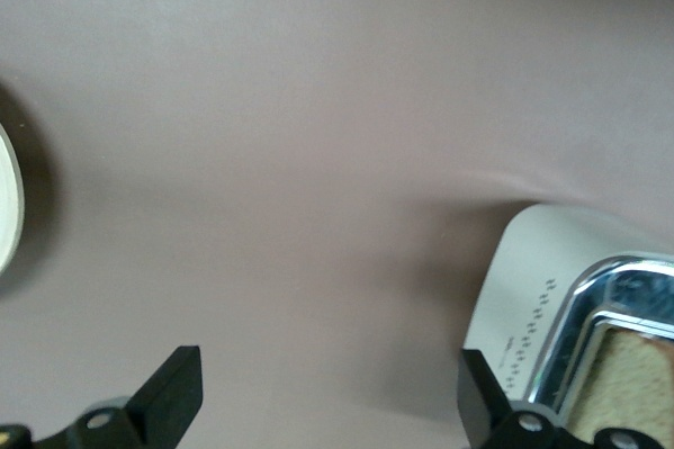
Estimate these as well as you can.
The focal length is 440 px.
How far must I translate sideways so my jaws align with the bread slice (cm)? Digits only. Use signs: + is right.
22
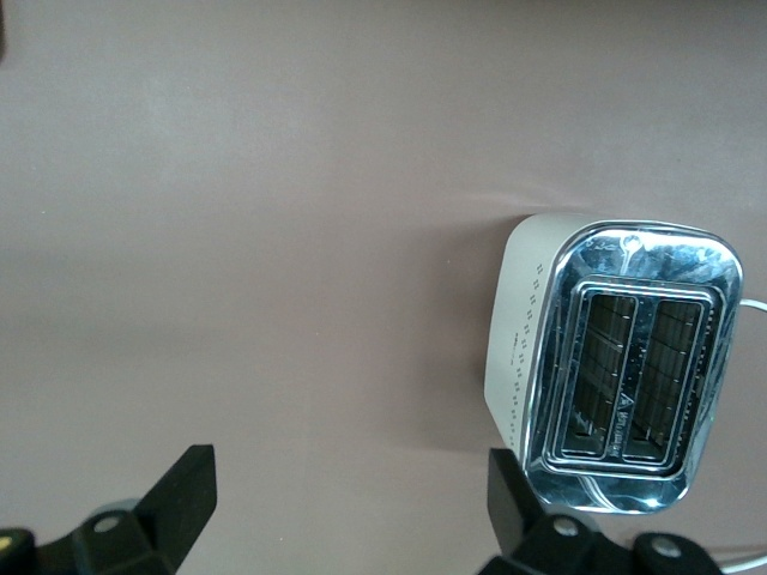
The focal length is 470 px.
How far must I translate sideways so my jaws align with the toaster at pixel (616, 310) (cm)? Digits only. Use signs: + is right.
20
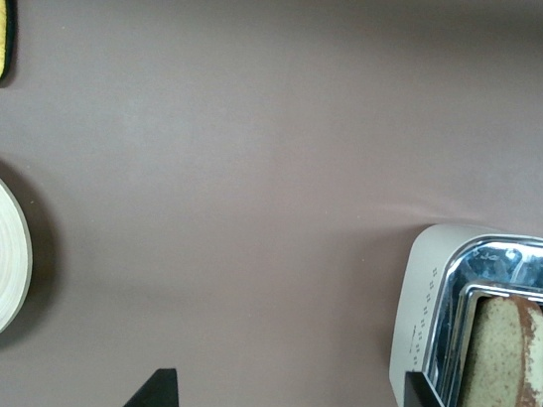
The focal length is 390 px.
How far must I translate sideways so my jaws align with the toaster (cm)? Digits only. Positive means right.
14
